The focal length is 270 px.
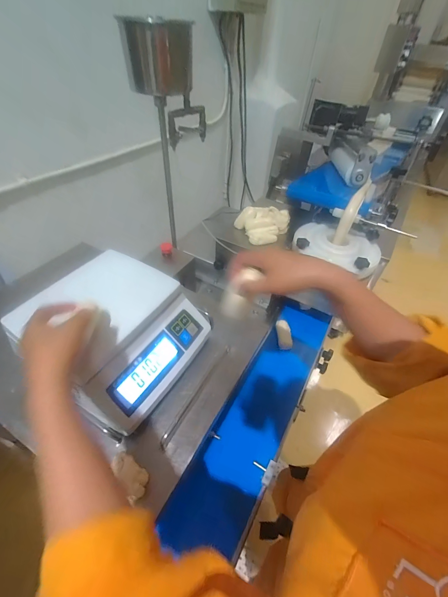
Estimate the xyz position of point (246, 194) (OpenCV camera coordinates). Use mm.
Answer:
(185, -871, 2238)

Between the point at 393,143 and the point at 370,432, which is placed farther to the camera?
the point at 393,143

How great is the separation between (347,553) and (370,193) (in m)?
0.88

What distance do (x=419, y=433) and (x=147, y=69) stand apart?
2.392ft

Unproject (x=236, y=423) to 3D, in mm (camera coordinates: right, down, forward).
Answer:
(31, 307, 657)

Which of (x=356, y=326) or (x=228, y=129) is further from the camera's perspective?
(x=228, y=129)

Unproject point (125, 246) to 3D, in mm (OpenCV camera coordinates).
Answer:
(-441, -233, 1207)

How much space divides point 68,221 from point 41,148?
26.7 centimetres

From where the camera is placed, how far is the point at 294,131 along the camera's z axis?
118.3cm

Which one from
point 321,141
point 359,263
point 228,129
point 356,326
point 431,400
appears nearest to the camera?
point 431,400

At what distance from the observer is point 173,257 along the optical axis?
86.8 centimetres

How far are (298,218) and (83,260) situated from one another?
31.30 inches

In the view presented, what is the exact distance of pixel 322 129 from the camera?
1178mm

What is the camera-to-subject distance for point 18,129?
0.93 meters

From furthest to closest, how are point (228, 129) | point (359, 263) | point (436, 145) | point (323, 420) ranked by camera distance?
point (228, 129)
point (323, 420)
point (436, 145)
point (359, 263)

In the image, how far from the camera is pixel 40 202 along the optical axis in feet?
3.31

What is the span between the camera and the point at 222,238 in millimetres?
868

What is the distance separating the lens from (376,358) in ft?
1.17

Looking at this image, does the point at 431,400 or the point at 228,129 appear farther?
the point at 228,129

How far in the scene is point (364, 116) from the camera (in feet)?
3.98

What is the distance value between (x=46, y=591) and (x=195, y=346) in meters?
0.37

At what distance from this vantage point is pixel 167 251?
857 millimetres

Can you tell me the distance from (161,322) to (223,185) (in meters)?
1.92
